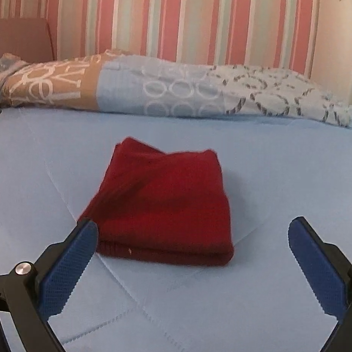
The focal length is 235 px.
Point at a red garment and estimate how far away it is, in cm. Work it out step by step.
Position in the image: (167, 206)
Edges: (95, 193), (230, 211)
Size in the image = sqrt((230 - 95)^2 + (211 - 193)^2) = 136 px
Physical size ≈ 19.8 cm
Distance from the camera = focal length * physical size / size in the image = 235 * 19.8 / 136 = 34.2 cm
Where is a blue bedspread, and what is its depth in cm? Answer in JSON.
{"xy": [343, 184], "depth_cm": 50.6}
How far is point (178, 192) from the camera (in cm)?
35.6
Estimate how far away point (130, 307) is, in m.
0.224
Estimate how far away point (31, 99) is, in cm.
86.4
